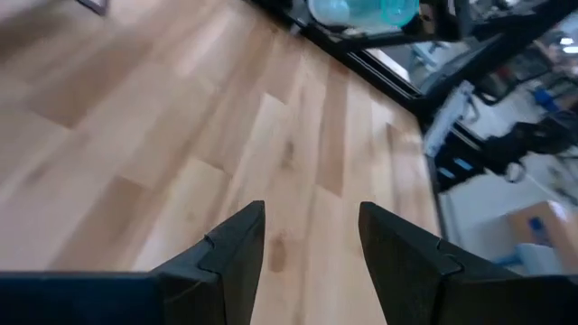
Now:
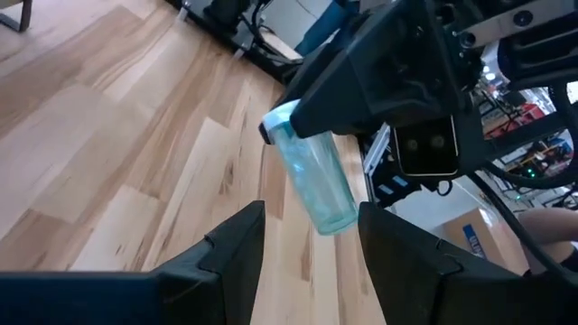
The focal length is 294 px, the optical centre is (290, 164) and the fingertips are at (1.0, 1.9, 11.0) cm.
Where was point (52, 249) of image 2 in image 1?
[136, 213]
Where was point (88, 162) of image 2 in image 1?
[162, 133]
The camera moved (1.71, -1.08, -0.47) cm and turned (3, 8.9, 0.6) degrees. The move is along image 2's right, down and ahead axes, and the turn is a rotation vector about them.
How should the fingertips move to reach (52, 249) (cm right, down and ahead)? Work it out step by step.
In image 1: (136, 213)
Lens distortion: small
Corrected for the turn = (136, 213) rotated by (-3, -8.9, -0.6) degrees = (71, 237)
Parallax in x = 71 − 52 = 19 px
Pixels from centre = 71 − 290 = -219 px
Depth = (focal length × move right − pixels from centre × move ahead) ÷ parallax = (294 × 1.71 − (-219) × (-0.47)) ÷ 19 = (502.74 − 102.93) ÷ 19 = 399.81 ÷ 19 = 21.0 cm
Right of the camera ≈ -17.3 cm
Down from the camera ≈ 6.2 cm
From the fingertips = (right, down, depth) − fingertips = (-17.3, 6.2, 21.0) − (1.0, 1.9, 11.0) = (-18.3, 4.3, 10.0) cm
Between the fingers? no
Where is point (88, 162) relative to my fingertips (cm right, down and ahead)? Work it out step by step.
In image 1: (162, 133)
Lens distortion: small
Corrected for the turn = (162, 133) rotated by (-3, -8.9, -0.6) degrees = (104, 148)
Parallax in x = 104 − 88 = 16 px
Pixels from centre = 104 − 290 = -186 px
Depth = (focal length × move right − pixels from centre × move ahead) ÷ parallax = (294 × 1.71 − (-186) × (-0.47)) ÷ 16 = (502.74 − 87.42) ÷ 16 = 415.32 ÷ 16 = 26.0 cm
Right of the camera ≈ -18.1 cm
Down from the camera ≈ -0.2 cm
From the fingertips = (right, down, depth) − fingertips = (-18.1, -0.2, 26.0) − (1.0, 1.9, 11.0) = (-19.1, -2.1, 15.0) cm
Between the fingers? no
